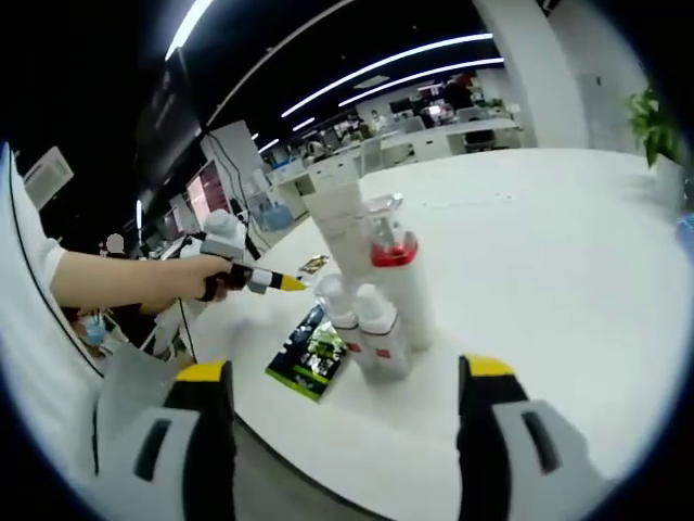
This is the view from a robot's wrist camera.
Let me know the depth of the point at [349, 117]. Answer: Roughly 4.80 m.
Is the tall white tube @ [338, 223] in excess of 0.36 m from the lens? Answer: Nope.
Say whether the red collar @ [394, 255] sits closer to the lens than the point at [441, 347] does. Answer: Yep.
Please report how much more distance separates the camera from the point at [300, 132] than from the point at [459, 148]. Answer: Roughly 2.89 m.
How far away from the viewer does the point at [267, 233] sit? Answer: Roughly 3.77 m.
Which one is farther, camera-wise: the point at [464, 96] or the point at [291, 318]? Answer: The point at [464, 96].
